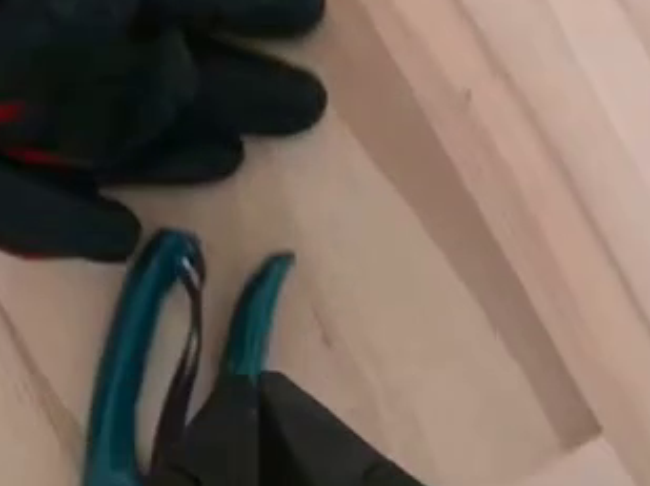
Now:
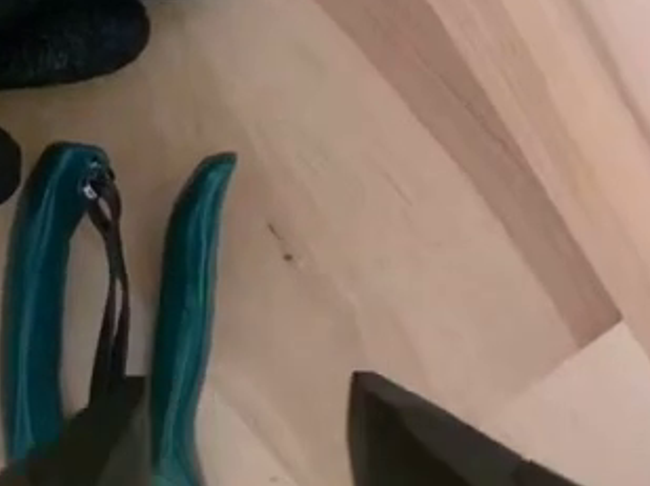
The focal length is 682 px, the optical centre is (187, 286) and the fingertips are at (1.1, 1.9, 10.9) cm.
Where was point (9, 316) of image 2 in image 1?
[106, 356]
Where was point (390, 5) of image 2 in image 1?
[422, 159]
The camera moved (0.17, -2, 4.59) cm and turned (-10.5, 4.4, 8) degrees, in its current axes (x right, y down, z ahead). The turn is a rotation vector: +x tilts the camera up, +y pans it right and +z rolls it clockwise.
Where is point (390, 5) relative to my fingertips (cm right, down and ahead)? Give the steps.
In image 1: (422, 159)
Lens distortion: small
Without the rotation = (422, 159) rotated by (10.5, -4.4, -8) degrees = (347, -1)
Disparity in x = 347 - 390 = -43 px
Pixels from centre = 347 - 187 = 160 px
Depth = (focal length × move right - pixels from centre × move ahead) / disparity = (682 × 0.17 - 160 × 4.59) / (-43) = (115.94 - 734.4) / (-43) = -618.46 / (-43) = 14.4 cm
Right of the camera = (x - centre x) × depth / focal length = (390 - 187) × 14.4 / 682 = 4.3 cm
Down from the camera = (y - centre y) × depth / focal length = (5 - 286) × 14.4 / 682 = -5.9 cm
Offset = (right, down, depth) - fingertips = (4.3, -5.9, 14.4) - (1.1, 1.9, 10.9) = (3.2, -7.8, 3.5) cm
Between the fingers? no
